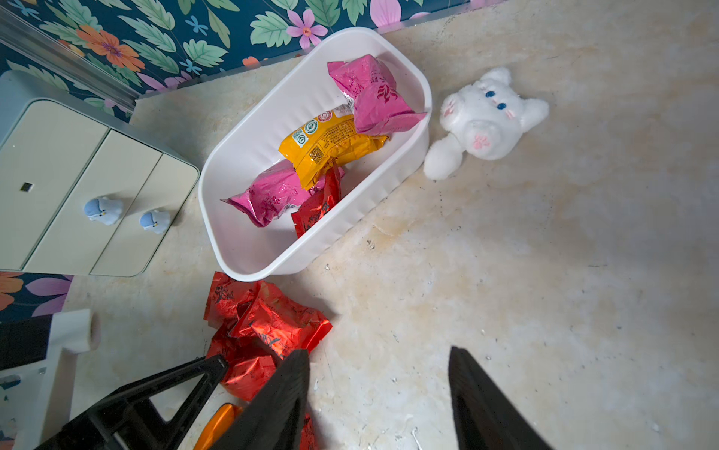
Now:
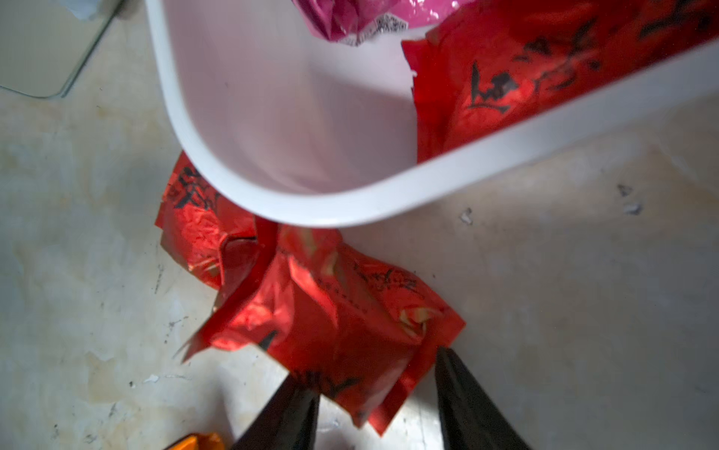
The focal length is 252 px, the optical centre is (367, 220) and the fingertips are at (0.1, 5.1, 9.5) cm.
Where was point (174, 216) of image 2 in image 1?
[215, 306]
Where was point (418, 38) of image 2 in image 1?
[298, 209]
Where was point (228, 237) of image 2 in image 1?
[238, 304]
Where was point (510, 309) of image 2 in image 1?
[346, 296]
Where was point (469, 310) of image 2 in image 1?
[334, 301]
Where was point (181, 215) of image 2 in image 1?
[218, 305]
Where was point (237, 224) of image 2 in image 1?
[241, 298]
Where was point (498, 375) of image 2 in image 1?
[347, 323]
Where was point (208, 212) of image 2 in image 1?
[229, 300]
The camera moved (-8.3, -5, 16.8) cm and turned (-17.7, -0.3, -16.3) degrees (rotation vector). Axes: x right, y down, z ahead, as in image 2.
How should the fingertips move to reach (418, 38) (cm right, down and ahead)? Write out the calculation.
Match in image 1: (298, 209)
Lens distortion: small
With the camera's turn undone = (298, 209) rotated by (17.7, 0.3, 16.3) degrees = (312, 108)
Shift in x = 312 - 418 = -106 px
Pixels from centre = 312 - 367 = -55 px
Depth = (focal length * move right - pixels from centre * move ahead) / shift = (252 * (-8.3) - (-55) * 16.8) / (-106) = (-2091.6 - (-924)) / (-106) = -1167.6 / (-106) = 11.0 cm
Right of the camera: about 2.2 cm
Down from the camera: about -7.4 cm
From the fingertips = (right, down, depth) - fingertips = (2.2, -7.4, 11.0) - (0.1, 5.1, 9.5) = (2.1, -12.5, 1.5) cm
Between the fingers? no
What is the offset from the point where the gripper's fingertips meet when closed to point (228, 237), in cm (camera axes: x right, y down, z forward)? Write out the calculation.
Match in image 1: (238, 304)
Lens distortion: small, but non-square pixels can throw off triangulation
Depth: about 9.2 cm
Right of the camera = (x - centre x) * depth / focal length = (228 - 367) * 9.2 / 252 = -5.1 cm
Down from the camera = (y - centre y) * depth / focal length = (237 - 220) * 9.2 / 252 = 0.6 cm
From the fingertips = (right, down, depth) - fingertips = (-5.1, 0.6, 9.2) - (0.1, 5.1, 9.5) = (-5.2, -4.5, -0.3) cm
Between the fingers? no
